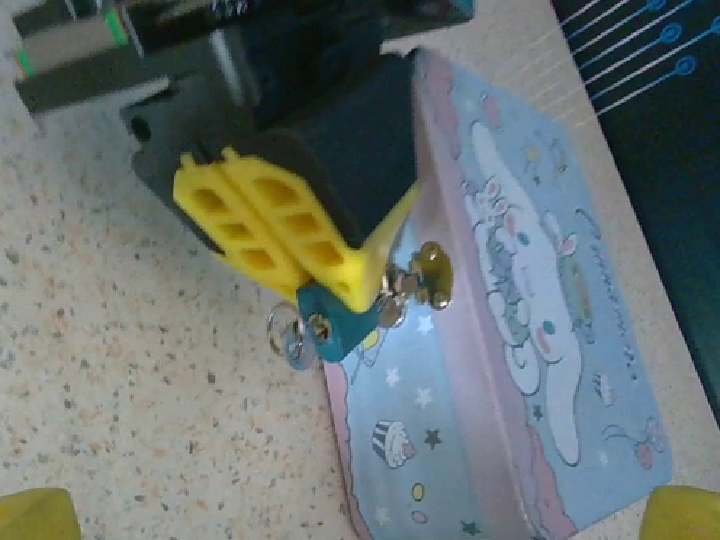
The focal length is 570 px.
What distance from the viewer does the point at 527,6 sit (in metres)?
0.574

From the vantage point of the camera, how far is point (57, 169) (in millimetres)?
181

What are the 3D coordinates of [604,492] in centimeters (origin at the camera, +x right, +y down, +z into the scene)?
(8.5, 7.7, 19.3)

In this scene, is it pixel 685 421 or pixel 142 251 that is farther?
pixel 685 421

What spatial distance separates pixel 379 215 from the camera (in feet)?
0.477

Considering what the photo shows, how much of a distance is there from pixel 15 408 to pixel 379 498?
0.395 feet

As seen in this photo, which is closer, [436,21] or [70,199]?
[70,199]

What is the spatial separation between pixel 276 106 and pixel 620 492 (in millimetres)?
179

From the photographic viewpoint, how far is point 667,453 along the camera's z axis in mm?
242

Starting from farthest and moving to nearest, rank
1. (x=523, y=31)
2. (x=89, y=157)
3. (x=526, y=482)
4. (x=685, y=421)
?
(x=523, y=31) > (x=685, y=421) > (x=89, y=157) > (x=526, y=482)

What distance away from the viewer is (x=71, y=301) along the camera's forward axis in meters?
0.169

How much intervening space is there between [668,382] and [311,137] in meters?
0.479

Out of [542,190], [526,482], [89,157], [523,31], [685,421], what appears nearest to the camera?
[526,482]

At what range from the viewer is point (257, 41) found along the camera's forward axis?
11.2cm

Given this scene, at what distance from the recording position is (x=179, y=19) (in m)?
0.118

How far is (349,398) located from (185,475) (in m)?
0.066

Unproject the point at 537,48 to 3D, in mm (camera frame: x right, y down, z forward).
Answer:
(168, -209, 552)

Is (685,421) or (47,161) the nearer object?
(47,161)

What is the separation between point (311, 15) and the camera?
127 mm

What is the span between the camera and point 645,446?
229 millimetres

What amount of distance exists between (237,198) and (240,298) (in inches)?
3.20

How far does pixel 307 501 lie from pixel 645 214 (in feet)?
1.721

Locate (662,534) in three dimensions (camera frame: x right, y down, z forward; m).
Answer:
(0.048, 0.042, 0.087)
